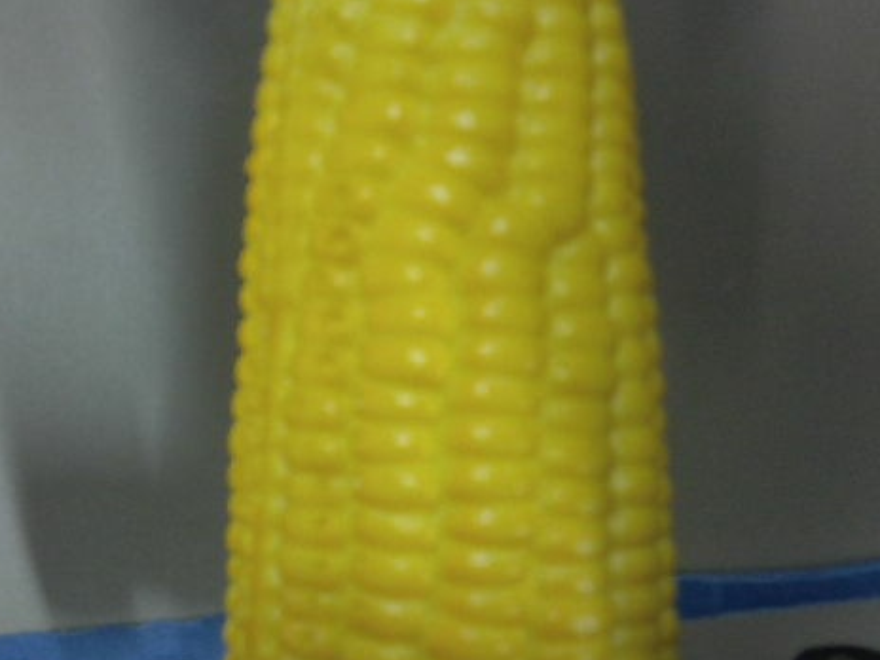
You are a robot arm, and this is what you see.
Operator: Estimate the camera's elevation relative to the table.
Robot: It's 14.1 cm up.
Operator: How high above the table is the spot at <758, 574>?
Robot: It's 0.0 cm up.
